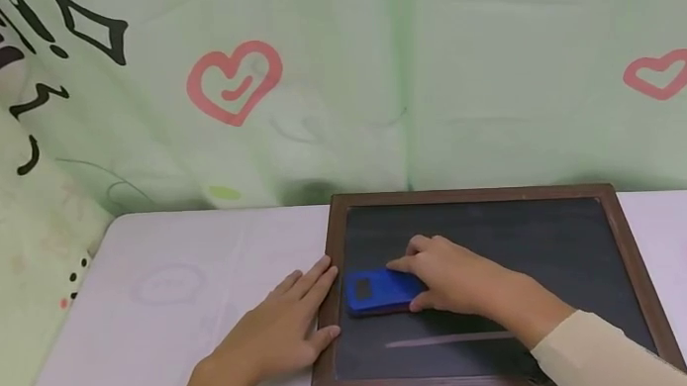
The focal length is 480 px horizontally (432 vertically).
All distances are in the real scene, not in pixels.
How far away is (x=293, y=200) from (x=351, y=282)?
238 millimetres

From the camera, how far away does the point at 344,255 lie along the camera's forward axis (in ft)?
2.080

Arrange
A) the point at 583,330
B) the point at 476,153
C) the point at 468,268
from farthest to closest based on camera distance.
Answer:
the point at 476,153 > the point at 468,268 > the point at 583,330

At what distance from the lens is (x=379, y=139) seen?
621 millimetres

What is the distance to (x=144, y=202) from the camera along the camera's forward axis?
32.30 inches

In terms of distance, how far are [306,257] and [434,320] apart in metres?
0.195

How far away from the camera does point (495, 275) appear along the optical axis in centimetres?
45.8

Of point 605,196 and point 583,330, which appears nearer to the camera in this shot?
point 583,330

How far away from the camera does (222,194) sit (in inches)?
27.04

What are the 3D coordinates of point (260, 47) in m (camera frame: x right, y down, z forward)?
(-0.093, -0.183, 0.554)

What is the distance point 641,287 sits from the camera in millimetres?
538

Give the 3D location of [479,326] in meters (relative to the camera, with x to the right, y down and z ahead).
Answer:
(0.153, 0.166, 0.538)

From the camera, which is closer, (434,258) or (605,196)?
(434,258)

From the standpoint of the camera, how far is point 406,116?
57.7 centimetres

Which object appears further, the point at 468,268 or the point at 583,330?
the point at 468,268

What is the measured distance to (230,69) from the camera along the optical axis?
554mm

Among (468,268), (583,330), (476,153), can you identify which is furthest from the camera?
(476,153)

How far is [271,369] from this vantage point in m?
0.495

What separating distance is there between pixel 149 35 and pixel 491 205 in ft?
1.567

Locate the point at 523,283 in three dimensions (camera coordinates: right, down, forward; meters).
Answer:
(0.170, 0.095, 0.447)

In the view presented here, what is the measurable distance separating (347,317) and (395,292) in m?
0.069

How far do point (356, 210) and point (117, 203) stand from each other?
0.400 m

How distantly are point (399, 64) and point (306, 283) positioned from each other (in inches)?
11.96
